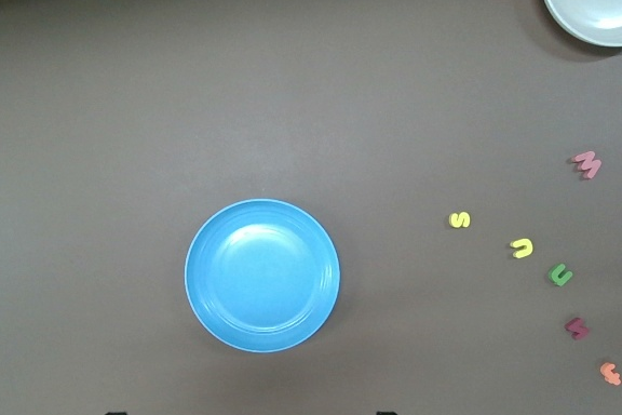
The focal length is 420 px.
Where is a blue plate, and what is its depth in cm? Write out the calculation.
Pixel: (262, 275)
Edge pixels: (185, 276), (339, 276)
Apparent span = 339 - 185 = 154 px
Real span ≈ 19.7 cm
Depth = focal length * real span / apparent span = 420 * 19.7 / 154 = 53.7 cm
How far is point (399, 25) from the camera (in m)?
0.53
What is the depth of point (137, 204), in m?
0.55
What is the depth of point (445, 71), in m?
0.53
